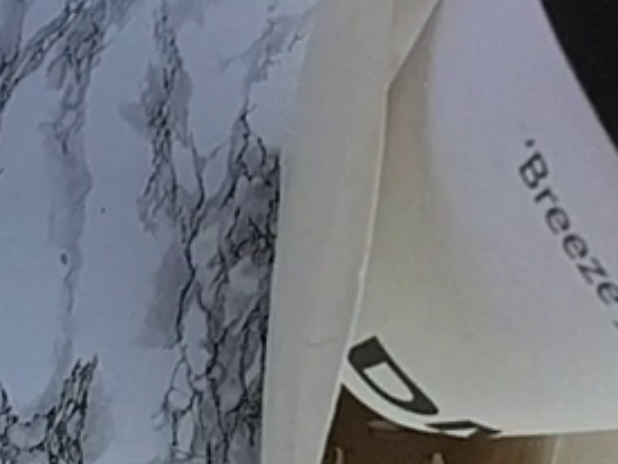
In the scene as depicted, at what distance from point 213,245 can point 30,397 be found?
12.8 centimetres

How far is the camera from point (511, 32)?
0.063 m

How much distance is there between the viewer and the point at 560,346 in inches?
2.89

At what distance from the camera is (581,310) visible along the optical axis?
6.7cm

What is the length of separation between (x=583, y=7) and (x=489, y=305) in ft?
0.123

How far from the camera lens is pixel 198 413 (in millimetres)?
367

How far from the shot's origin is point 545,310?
71mm

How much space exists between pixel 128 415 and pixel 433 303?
1.020 feet

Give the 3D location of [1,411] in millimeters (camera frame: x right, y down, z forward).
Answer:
(-164, 98, 377)

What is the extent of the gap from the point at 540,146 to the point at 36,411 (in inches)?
14.45

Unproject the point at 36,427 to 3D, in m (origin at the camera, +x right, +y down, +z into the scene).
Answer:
(-0.142, 0.104, 0.374)

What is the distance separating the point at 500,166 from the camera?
0.227 feet

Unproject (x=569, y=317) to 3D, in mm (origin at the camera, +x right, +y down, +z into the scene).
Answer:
(25, 8, 69)

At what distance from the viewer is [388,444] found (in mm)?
344

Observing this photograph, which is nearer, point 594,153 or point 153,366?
point 594,153

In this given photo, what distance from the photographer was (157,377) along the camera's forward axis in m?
0.373

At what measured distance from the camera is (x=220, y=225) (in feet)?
1.256

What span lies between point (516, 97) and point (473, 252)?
0.064 feet

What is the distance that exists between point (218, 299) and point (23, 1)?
21.8 centimetres
